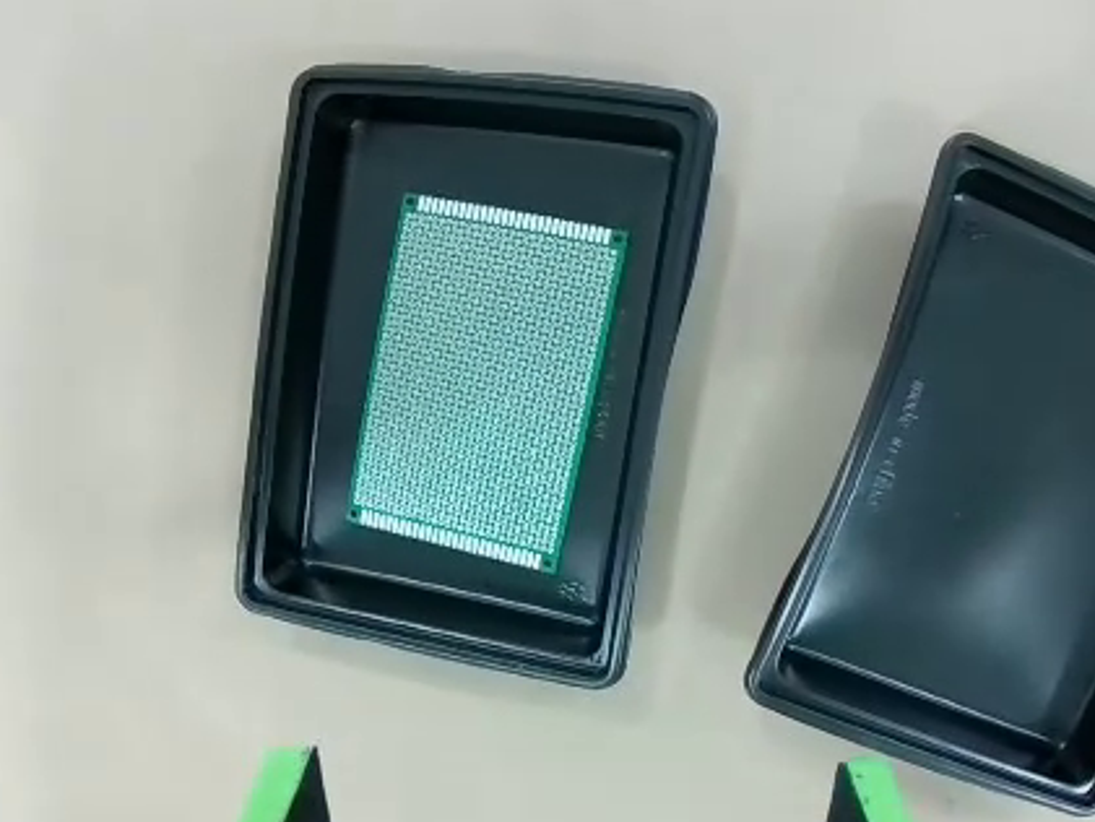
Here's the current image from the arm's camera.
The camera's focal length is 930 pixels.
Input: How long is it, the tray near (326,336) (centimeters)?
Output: About 18.9 cm
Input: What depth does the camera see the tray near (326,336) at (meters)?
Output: About 0.322 m
